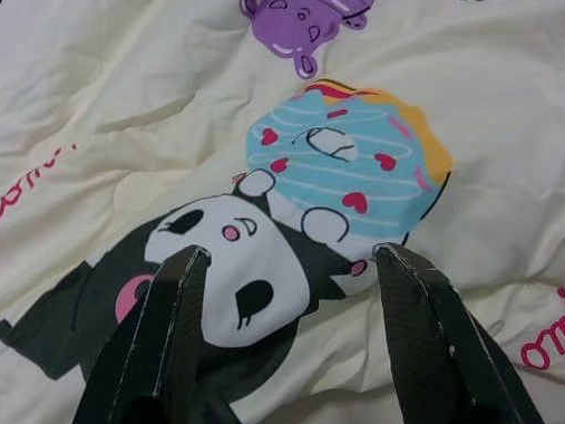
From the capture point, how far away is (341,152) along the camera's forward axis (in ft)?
0.925

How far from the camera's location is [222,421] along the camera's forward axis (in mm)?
255

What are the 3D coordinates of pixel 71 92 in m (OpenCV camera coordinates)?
(-0.164, -0.093, 0.348)

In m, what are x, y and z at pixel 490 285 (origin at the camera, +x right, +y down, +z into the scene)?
(0.133, 0.047, 0.299)

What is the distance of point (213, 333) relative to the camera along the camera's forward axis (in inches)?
9.69

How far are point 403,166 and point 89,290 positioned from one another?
7.80 inches

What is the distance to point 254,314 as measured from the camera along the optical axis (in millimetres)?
250

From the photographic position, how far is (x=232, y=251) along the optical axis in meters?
0.254

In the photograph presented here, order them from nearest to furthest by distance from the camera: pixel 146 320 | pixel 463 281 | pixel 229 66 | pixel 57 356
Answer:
pixel 146 320, pixel 57 356, pixel 463 281, pixel 229 66

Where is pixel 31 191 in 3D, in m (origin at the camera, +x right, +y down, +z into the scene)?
(-0.175, -0.014, 0.311)

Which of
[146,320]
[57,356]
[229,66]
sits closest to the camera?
[146,320]

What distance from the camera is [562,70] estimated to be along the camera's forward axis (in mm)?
332

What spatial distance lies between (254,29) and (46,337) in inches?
10.55

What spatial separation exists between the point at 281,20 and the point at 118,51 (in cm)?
13.4

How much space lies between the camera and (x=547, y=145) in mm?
300

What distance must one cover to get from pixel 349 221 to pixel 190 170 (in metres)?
0.124

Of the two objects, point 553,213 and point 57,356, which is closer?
point 57,356

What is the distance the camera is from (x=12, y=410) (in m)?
0.242

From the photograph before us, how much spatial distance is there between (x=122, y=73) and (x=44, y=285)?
6.64 inches

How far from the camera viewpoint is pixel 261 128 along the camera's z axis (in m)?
0.325

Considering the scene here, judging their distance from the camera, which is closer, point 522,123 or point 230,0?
point 522,123

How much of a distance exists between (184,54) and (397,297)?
299 millimetres
